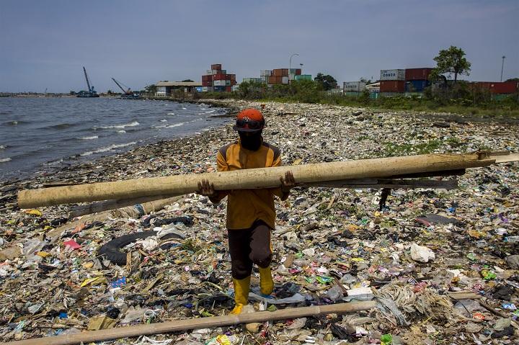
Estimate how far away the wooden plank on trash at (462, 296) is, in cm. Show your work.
Edge pixels: (449, 296), (480, 295)
Real span ≈ 32.1 cm
Span in the image = √((480 − 449)² + (296 − 295)²) = 31 px
Focal length ≈ 360 px
Depth = focal length × real span / span in the image = 360 × 32.1 / 31 = 372.8 cm
